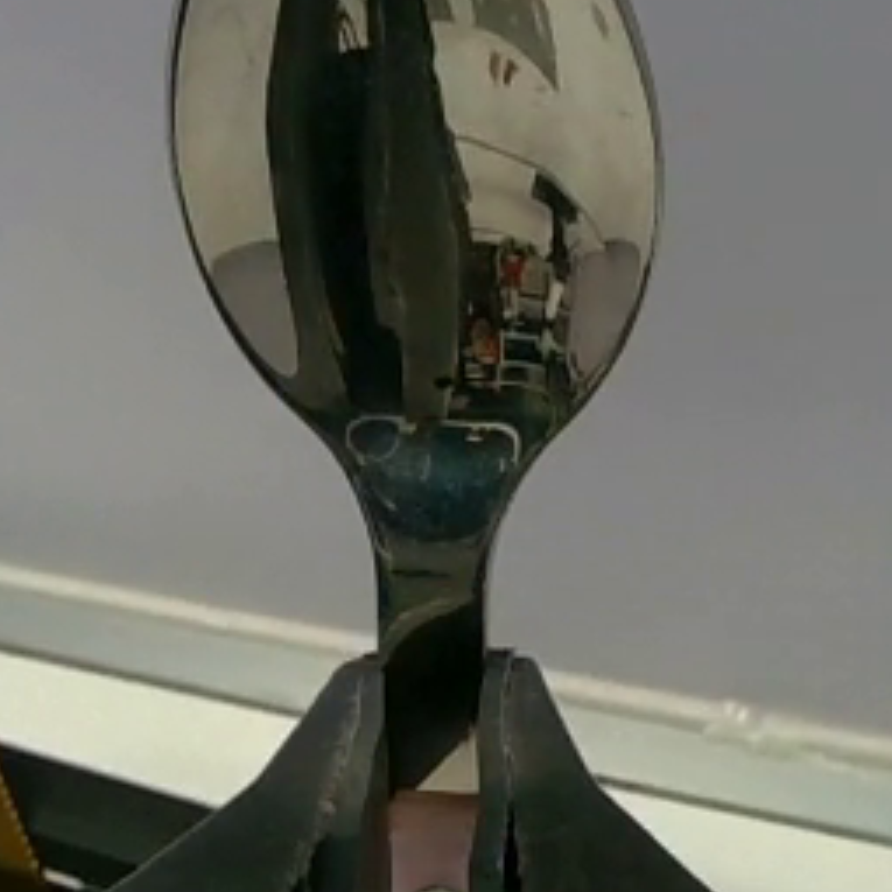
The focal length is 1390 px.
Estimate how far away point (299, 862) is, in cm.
9.2
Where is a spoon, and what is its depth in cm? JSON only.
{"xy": [411, 117], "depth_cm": 11.6}
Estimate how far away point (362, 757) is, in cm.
11.6
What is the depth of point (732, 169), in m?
0.272
